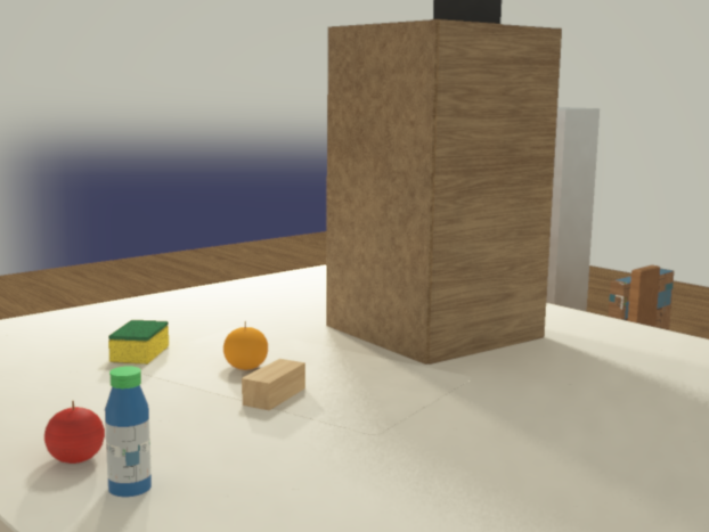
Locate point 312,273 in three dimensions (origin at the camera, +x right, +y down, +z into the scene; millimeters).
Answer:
(-89, 17, 1910)

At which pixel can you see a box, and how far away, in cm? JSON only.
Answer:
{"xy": [467, 2], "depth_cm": 131.1}

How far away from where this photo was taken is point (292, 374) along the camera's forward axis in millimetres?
1161

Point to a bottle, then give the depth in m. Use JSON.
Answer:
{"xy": [128, 434], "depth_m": 0.870}

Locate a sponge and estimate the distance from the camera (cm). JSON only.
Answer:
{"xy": [138, 341], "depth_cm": 128.4}

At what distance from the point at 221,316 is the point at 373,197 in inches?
14.96

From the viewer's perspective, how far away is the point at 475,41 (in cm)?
125.2

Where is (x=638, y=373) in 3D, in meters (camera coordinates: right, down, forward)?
(0.410, 0.154, 1.281)

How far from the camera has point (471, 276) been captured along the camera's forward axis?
132.7 centimetres

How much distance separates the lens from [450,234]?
128.7cm

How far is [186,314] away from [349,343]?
0.329 meters

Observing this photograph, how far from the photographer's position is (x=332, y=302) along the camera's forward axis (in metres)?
1.484

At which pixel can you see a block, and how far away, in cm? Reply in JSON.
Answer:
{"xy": [272, 384], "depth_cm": 111.7}

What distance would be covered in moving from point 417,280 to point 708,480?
0.503m

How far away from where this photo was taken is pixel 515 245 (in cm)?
137.4

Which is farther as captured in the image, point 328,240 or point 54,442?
point 328,240

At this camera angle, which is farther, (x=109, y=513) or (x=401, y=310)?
(x=401, y=310)

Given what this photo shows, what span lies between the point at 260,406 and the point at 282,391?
3.6cm

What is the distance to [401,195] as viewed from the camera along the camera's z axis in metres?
1.307

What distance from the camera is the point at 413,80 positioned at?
4.128 feet

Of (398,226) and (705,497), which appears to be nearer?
(705,497)
